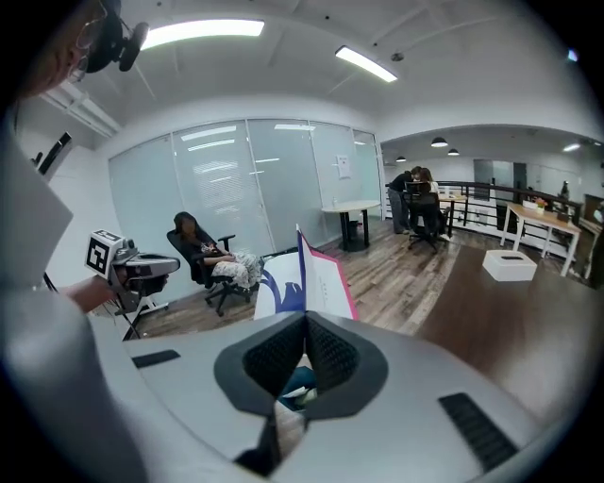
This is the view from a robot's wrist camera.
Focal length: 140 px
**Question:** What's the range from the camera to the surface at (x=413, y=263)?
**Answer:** About 1.69 metres.

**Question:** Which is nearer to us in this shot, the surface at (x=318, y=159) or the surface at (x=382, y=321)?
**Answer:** Looks like the surface at (x=382, y=321).

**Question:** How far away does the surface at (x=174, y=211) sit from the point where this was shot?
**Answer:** The camera is 1.55 metres from the surface at (x=174, y=211).

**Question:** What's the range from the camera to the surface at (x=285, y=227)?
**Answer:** 2.46 metres from the camera.

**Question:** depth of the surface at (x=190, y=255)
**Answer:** That's 1.25 metres.

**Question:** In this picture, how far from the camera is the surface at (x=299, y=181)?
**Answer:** 2.40 metres from the camera.

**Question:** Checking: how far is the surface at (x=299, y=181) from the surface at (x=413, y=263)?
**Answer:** Roughly 2.21 metres.

